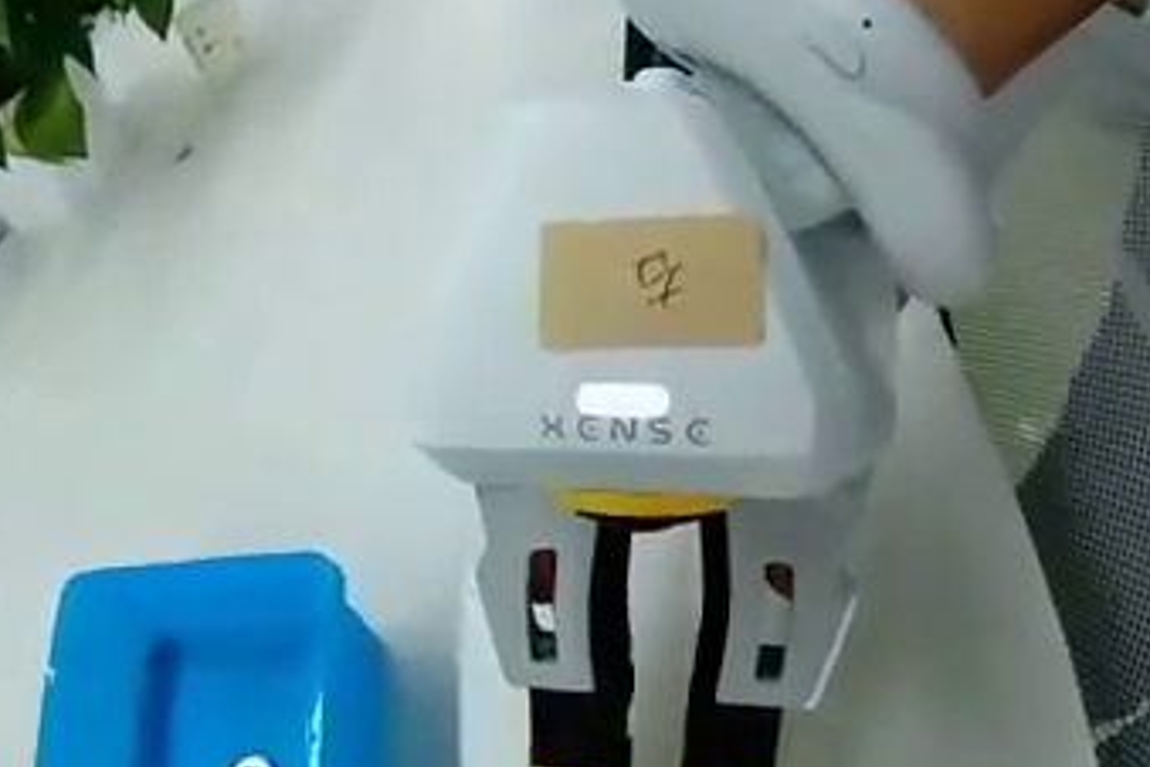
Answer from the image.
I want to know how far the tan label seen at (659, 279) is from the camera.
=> 7.9 cm
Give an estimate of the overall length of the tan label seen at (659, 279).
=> 2.6 cm
